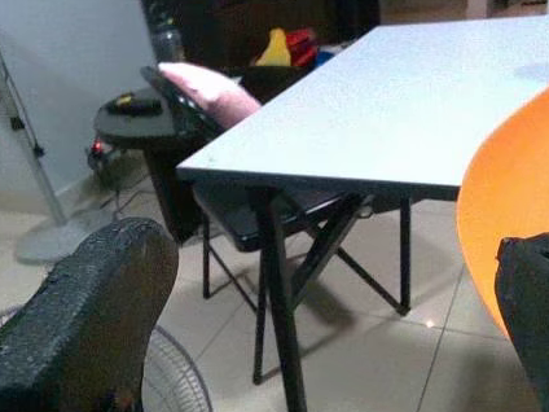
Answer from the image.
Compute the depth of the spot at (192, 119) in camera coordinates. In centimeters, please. 96.4 cm.
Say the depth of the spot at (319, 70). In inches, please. 32.8 in.
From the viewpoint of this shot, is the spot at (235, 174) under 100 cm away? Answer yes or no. Yes.
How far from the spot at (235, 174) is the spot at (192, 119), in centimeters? 45.4 cm.
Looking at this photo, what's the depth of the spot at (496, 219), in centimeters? 23.8 cm.
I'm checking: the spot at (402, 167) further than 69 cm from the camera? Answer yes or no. No.
